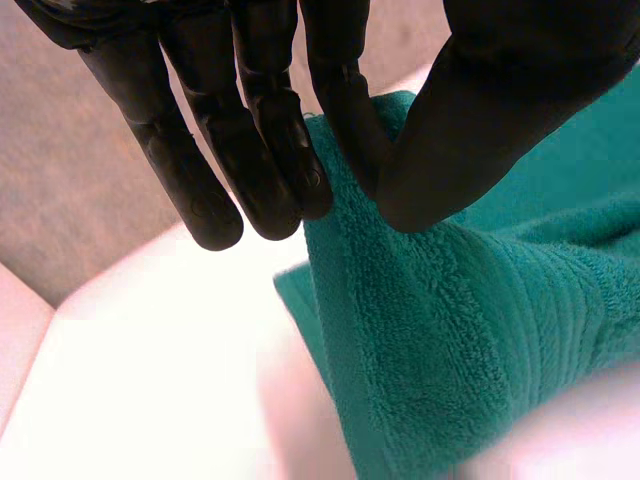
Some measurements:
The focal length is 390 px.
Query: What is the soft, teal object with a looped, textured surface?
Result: A towel.
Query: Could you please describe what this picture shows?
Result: A black robotic hand is holding the edge of a teal green towel above a bright white surface, with a brownish area in the background.
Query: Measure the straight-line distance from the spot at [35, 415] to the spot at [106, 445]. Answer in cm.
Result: 15.5 cm
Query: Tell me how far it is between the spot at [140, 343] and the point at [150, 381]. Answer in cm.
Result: 7.8 cm
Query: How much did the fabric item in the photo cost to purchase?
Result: The photo does not show its price, so I cannot tell.
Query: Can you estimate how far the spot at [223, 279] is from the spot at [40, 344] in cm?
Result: 31.6 cm
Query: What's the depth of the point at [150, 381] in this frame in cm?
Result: 36.5 cm
